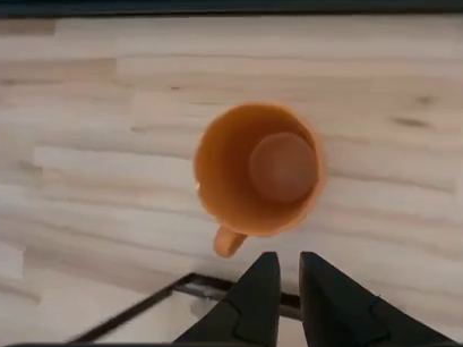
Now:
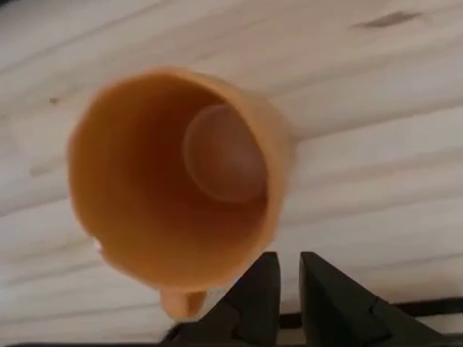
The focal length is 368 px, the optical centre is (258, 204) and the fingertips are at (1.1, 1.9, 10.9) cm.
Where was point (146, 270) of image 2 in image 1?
[217, 210]
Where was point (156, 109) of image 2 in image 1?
[258, 123]
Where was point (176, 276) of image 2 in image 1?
[232, 220]
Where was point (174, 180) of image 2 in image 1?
[241, 170]
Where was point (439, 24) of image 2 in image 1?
[440, 136]
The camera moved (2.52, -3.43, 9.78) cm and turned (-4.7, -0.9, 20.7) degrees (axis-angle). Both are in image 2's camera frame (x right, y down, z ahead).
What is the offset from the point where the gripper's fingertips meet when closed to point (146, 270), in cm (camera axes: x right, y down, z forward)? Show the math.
In image 1: (217, 210)
Lens distortion: small
With the camera's turn undone = (217, 210) rotated by (4.7, 0.9, -20.7) degrees = (222, 194)
Parallax in x = 222 − 146 = 76 px
Pixels from centre = 222 − 258 = -36 px
Depth = (focal length × move right − pixels from centre × move ahead) ÷ parallax = (368 × 2.52 − (-36) × 9.78) ÷ 76 = (927.36 − (-352.08)) ÷ 76 = 1279.44 ÷ 76 = 16.8 cm
Right of the camera = (x − centre x) × depth ÷ focal length = (146 − 258) × 16.8 ÷ 368 = -5.1 cm
Down from the camera = (y − centre y) × depth ÷ focal length = (270 − 204) × 16.8 ÷ 368 = 3.0 cm
From the fingertips = (right, down, depth) − fingertips = (-5.1, 3.0, 16.8) − (1.1, 1.9, 10.9) = (-6.2, 1.1, 5.9) cm
Between the fingers? no
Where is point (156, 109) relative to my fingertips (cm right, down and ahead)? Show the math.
In image 1: (258, 123)
Lens distortion: small
With the camera's turn undone = (258, 123) rotated by (4.7, 0.9, -20.7) degrees = (229, 96)
Parallax in x = 229 − 156 = 73 px
Pixels from centre = 229 − 258 = -29 px
Depth = (focal length × move right − pixels from centre × move ahead) ÷ parallax = (368 × 2.52 − (-29) × 9.78) ÷ 73 = (927.36 − (-283.62)) ÷ 73 = 1210.98 ÷ 73 = 16.6 cm
Right of the camera = (x − centre x) × depth ÷ focal length = (156 − 258) × 16.6 ÷ 368 = -4.6 cm
Down from the camera = (y − centre y) × depth ÷ focal length = (109 − 204) × 16.6 ÷ 368 = -4.3 cm
From the fingertips = (right, down, depth) − fingertips = (-4.6, -4.3, 16.6) − (1.1, 1.9, 10.9) = (-5.7, -6.2, 5.7) cm
Between the fingers? no
